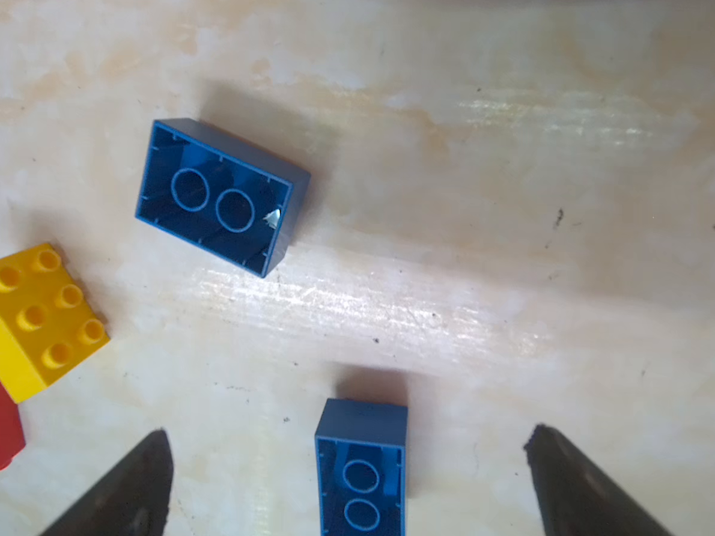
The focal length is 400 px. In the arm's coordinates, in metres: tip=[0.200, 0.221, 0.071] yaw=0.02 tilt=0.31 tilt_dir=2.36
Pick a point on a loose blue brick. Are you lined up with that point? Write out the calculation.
Loose blue brick: pixel (362, 480)
Spot straight below the gripper: (380, 325)
Error right in the image ≈ -0.004 m
Error up in the image ≈ -0.048 m
Image right, in the arm's axes = (cos(yaw), sin(yaw)) = (cos(0.02), sin(0.02)) = (1.000, 0.020)
Image up, in the arm's axes = (-sin(yaw), cos(yaw)) = (-0.020, 1.000)
Move = error right * image right + error up * image up = -0.004 * (1.000, 0.020) + (-0.048) * (-0.020, 1.000) = (-0.003, -0.048) m
Goal = tip + move = (0.200, 0.221) + (-0.003, -0.048) = (0.197, 0.173) m
Distance to move = sqrt((-0.003)^2 + (-0.048)^2) = 0.048 m
Lined up (within 0.02 m)? 0.048 >= 0.02, so no
